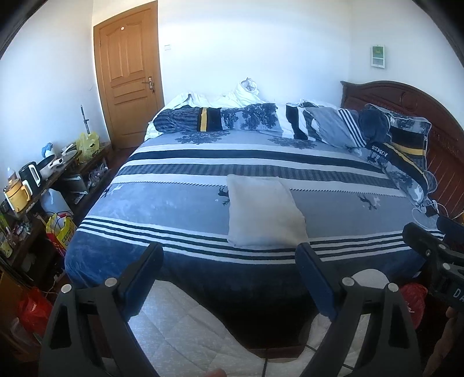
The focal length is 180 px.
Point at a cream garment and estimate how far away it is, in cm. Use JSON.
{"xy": [262, 213], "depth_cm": 52.1}
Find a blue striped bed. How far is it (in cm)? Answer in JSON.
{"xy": [145, 209], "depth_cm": 60.8}
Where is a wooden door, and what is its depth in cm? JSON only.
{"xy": [128, 87], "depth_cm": 176.0}
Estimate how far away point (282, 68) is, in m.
1.65
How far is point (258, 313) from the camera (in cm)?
39.6
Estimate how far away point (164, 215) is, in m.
0.58
